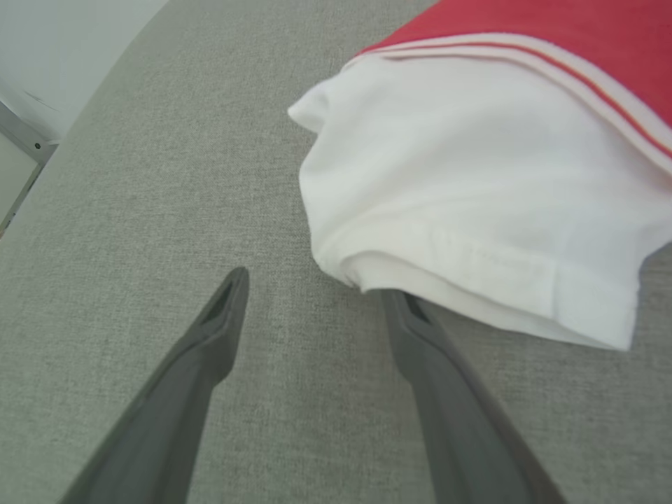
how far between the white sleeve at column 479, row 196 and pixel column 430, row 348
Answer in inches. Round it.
The distance is about 2 in.
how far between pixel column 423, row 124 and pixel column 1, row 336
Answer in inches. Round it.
The distance is about 9 in.
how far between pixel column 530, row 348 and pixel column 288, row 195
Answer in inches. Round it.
The distance is about 4 in.
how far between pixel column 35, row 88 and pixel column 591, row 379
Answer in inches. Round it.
The distance is about 34 in.
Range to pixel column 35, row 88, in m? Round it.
About 0.57 m from the camera.
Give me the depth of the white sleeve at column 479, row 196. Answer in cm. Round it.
The camera is 10 cm from the white sleeve at column 479, row 196.
